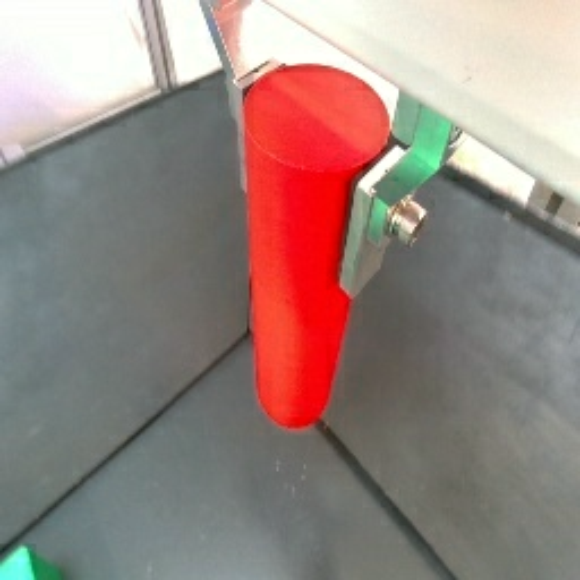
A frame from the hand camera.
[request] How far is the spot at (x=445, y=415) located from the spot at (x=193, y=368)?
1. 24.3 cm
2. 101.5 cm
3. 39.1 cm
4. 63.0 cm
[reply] 1
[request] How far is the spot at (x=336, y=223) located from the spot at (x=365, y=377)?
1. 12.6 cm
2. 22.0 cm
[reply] 2
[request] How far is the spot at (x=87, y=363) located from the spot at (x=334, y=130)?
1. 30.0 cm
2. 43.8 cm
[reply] 1
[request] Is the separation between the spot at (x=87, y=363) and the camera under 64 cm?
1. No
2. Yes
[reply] 2
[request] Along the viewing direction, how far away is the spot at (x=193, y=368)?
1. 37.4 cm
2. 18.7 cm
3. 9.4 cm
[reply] 1
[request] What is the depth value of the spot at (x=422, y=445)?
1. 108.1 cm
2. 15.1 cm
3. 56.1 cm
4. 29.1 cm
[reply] 4
